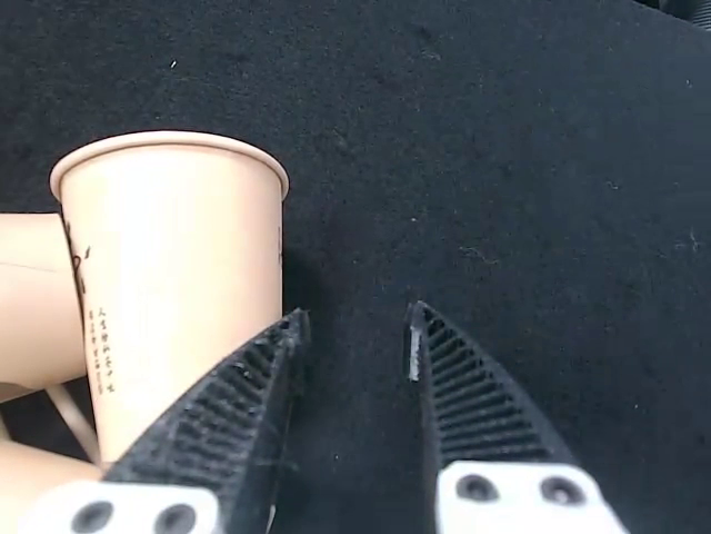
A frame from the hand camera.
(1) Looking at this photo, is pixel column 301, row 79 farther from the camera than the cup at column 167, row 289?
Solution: Yes.
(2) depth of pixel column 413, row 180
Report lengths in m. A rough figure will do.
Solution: 0.23 metres.
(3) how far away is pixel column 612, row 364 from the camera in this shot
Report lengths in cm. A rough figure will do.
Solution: 21 centimetres.
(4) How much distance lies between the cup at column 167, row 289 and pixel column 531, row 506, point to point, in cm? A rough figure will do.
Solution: 11 centimetres.
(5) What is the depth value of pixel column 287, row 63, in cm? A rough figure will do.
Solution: 24 centimetres.
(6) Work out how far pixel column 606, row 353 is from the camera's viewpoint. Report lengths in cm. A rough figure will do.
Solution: 21 centimetres.
